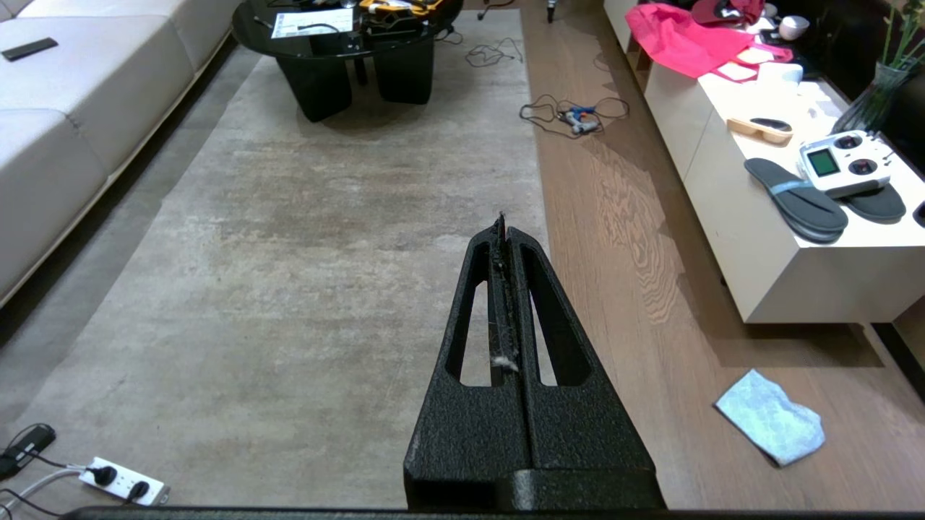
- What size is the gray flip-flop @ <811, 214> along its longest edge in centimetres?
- approx. 27cm
